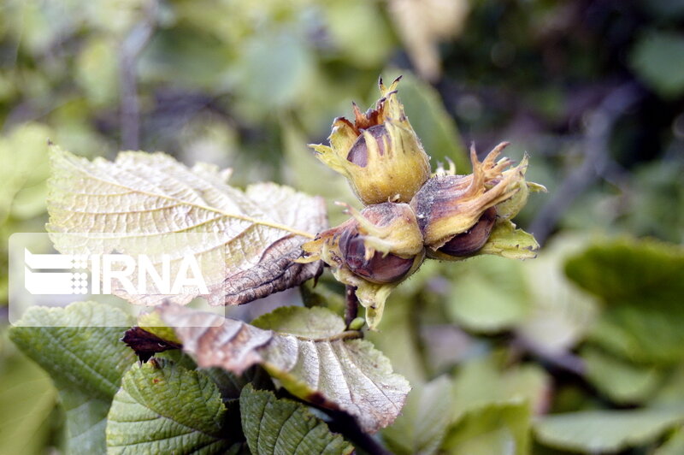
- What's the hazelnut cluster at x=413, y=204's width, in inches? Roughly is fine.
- 2 in.
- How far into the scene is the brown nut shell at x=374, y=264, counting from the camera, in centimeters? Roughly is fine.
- 17 cm.
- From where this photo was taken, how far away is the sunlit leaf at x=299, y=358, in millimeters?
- 166 mm.
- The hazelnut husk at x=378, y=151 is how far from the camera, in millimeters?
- 177 mm.
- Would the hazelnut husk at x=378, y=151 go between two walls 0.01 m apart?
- No.
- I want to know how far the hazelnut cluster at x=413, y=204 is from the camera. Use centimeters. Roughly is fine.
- 18 cm.
